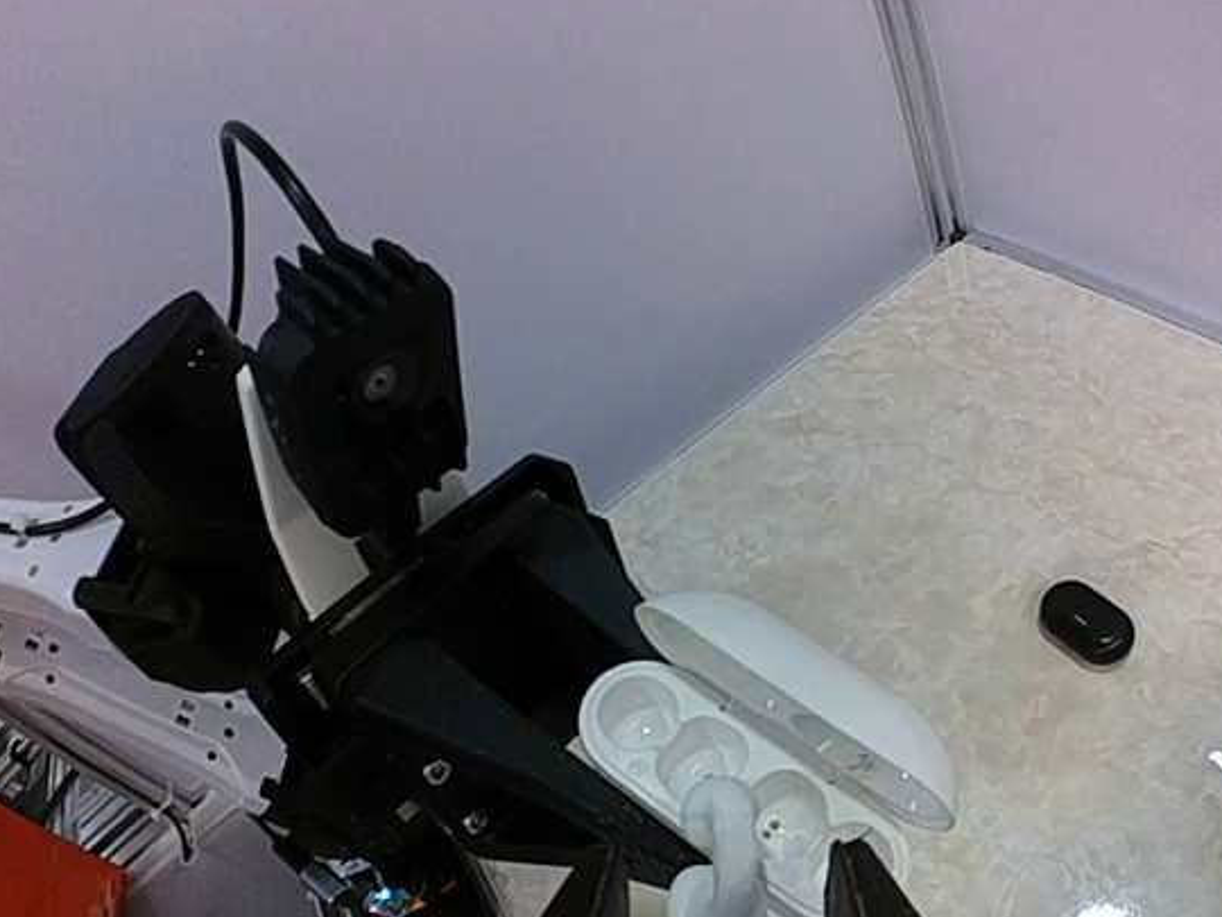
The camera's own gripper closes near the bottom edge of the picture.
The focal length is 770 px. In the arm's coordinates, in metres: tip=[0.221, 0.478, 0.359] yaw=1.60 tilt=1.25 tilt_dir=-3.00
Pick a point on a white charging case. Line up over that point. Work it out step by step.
White charging case: at (836, 755)
Going straight down, the gripper lands at: (764, 905)
Gap right in the picture ≈ 0.013 m
Gap up in the picture ≈ 0.026 m
Picture right, in the arm's axes = (cos(yaw), sin(yaw)) = (cos(1.60), sin(1.60)) = (-0.029, 1.000)
Picture up, in the arm's axes = (-sin(yaw), cos(yaw)) = (-1.000, -0.029)
Move = gap right × picture right + gap up × picture up = 0.013 × (-0.029, 1.000) + 0.026 × (-1.000, -0.029) = (-0.026, 0.012) m
Goal = tip + move = (0.221, 0.478) + (-0.026, 0.012) = (0.195, 0.490) m
Distance to move = √((-0.026)² + 0.012²) = 0.029 m
Lined up already (within 0.02 m)? 0.029 ≥ 0.02, so no
